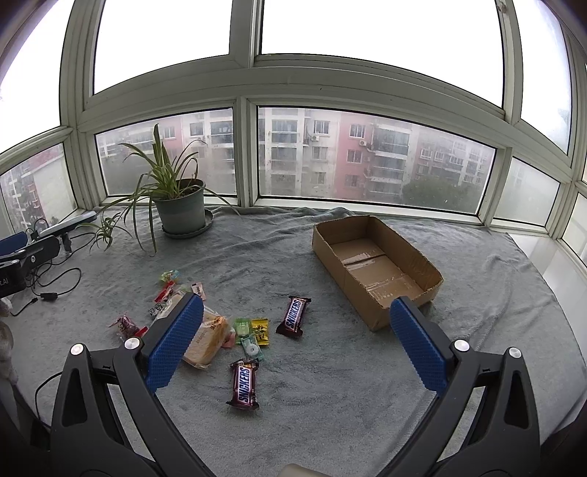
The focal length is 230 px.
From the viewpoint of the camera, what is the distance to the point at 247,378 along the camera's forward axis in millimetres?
242

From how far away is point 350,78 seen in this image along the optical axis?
43.7cm

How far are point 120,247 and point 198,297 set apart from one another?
0.564 metres

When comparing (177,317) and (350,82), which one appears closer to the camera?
(177,317)

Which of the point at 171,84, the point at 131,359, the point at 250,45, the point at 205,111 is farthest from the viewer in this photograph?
the point at 205,111

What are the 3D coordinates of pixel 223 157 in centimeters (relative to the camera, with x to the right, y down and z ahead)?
(-21.5, -22.3, 63.3)

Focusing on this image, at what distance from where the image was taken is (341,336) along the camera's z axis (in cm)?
32.1

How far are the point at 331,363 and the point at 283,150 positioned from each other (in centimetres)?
54.4

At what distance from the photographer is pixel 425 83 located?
17.73 inches

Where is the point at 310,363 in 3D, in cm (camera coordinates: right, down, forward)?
(2.3, 18.6, 28.2)

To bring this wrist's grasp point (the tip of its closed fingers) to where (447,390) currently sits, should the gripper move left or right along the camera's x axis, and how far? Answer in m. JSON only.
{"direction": "right", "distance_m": 0.046}

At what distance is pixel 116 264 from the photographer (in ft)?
1.380

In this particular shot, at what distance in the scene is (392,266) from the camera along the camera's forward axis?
1.506 feet

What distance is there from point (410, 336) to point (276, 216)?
1.850ft

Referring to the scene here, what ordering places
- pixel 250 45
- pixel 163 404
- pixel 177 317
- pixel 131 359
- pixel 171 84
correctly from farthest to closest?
pixel 171 84, pixel 250 45, pixel 163 404, pixel 177 317, pixel 131 359

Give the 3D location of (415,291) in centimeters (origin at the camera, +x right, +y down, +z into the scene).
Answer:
(23.7, 11.8, 38.9)

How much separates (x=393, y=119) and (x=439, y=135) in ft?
0.543

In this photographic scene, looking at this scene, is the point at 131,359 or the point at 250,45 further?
the point at 250,45

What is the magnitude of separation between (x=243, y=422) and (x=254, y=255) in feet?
1.124

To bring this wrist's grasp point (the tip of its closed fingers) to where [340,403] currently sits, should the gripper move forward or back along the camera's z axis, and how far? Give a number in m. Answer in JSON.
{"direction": "forward", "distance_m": 0.097}

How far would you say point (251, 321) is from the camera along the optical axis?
33.5cm

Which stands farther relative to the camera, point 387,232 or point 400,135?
point 400,135

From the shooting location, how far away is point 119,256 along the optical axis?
0.448m

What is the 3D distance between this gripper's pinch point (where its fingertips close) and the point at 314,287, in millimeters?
293

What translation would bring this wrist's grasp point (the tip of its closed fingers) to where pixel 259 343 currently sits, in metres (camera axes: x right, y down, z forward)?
(-0.053, 0.128, 0.173)

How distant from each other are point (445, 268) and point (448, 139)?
0.407 m

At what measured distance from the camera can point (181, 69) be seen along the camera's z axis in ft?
1.411
